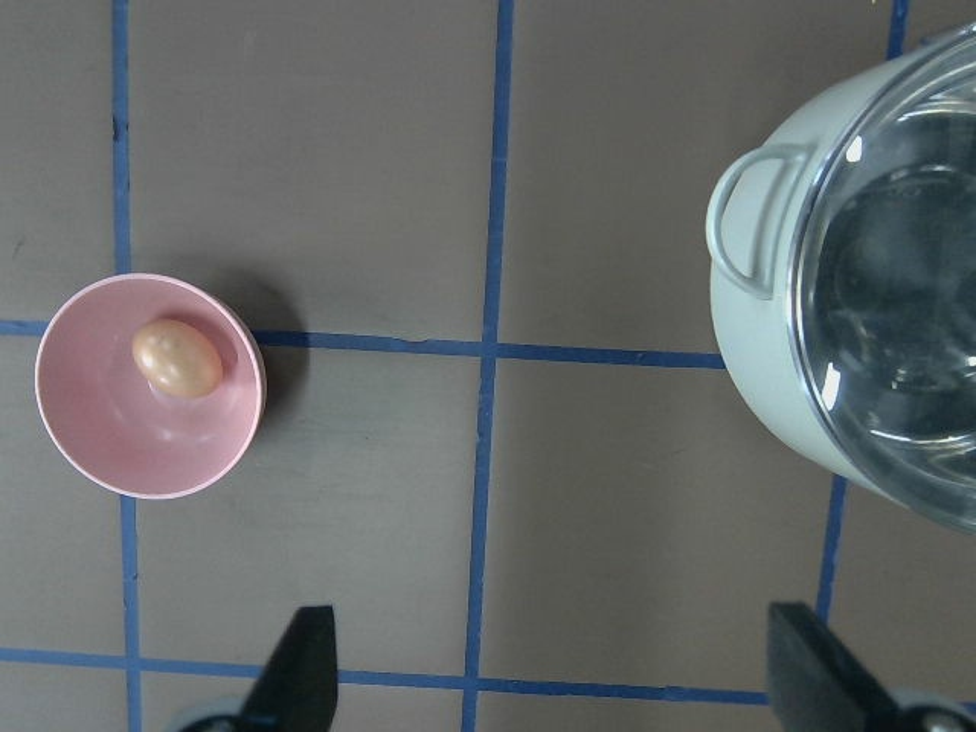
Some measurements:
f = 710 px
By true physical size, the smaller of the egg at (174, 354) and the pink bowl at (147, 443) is the egg.
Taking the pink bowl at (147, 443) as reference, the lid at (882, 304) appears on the right side in the photo.
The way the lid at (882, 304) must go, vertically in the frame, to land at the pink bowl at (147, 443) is down.
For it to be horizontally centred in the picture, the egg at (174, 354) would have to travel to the right.
